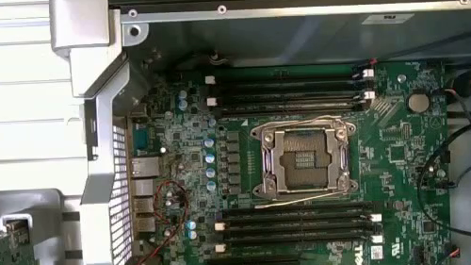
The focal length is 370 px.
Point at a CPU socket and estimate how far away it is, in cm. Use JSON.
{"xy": [305, 152], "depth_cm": 35.8}
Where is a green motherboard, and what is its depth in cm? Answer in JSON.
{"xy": [207, 149], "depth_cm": 35.8}
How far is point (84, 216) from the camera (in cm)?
20.9
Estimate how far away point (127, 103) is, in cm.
26.9
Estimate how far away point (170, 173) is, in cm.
35.9
